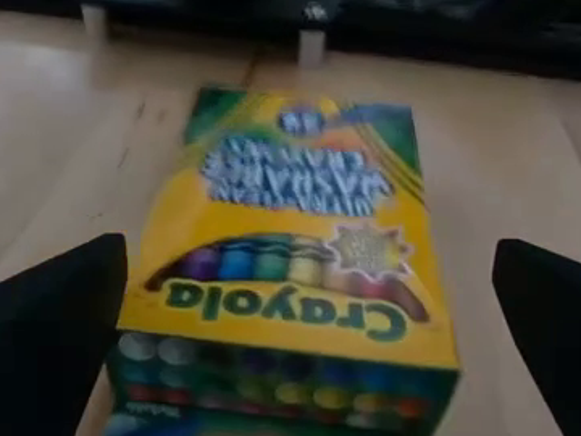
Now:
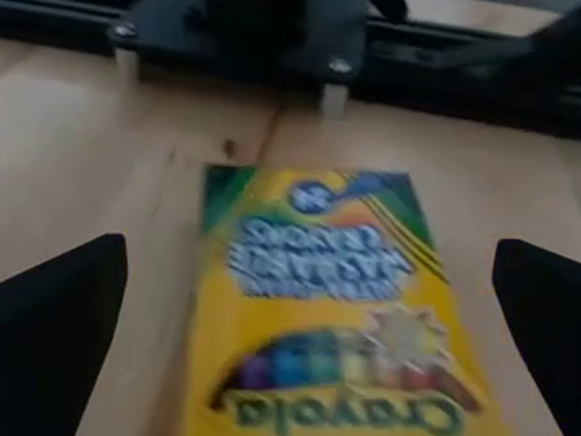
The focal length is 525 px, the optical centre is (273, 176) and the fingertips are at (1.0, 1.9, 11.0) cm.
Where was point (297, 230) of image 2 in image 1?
[280, 148]
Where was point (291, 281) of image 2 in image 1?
[261, 191]
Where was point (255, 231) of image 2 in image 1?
[236, 146]
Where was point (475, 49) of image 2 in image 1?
out of view
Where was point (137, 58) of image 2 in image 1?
[105, 14]
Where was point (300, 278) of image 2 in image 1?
[272, 190]
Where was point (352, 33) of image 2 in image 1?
out of view
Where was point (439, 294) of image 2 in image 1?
[414, 216]
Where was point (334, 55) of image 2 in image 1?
[309, 0]
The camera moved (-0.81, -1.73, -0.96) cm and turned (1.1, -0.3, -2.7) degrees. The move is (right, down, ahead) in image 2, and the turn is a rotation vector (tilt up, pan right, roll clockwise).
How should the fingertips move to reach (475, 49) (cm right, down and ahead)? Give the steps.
In image 1: out of view, so can't triangulate
Depth ≈ 26.7 cm
Right of the camera = (x - centre x) × depth / focal length = (475 - 273) × 26.7 / 525 = 10.3 cm
Down from the camera = (y - centre y) × depth / focal length = (49 - 176) × 26.7 / 525 = -6.5 cm
From the fingertips = (right, down, depth) - fingertips = (10.3, -6.5, 26.7) - (1.0, 1.9, 11.0) = (9.3, -8.4, 15.7) cm
Between the fingers? no
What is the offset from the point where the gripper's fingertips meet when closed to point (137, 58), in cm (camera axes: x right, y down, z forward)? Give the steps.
In image 1: (105, 14)
Lens distortion: small
Without the rotation = (105, 14) rotated by (-1.1, 0.3, 2.7) degrees = (117, 18)
Parallax in y = 18 - 58 = -40 px
Pixels from centre = 18 - 176 = -158 px
Depth = (focal length × move down - pixels from centre × move ahead) / parallax = (525 × (-1.73) - (-158) × (-0.96)) / (-40) = (-908.25 - 151.68) / (-40) = -1059.93 / (-40) = 26.5 cm
Right of the camera = (x - centre x) × depth / focal length = (137 - 273) × 26.5 / 525 = -6.9 cm
Down from the camera = (y - centre y) × depth / focal length = (58 - 176) × 26.5 / 525 = -6.0 cm
From the fingertips = (right, down, depth) - fingertips = (-6.9, -6.0, 26.5) - (1.0, 1.9, 11.0) = (-7.9, -7.9, 15.5) cm
Between the fingers? no
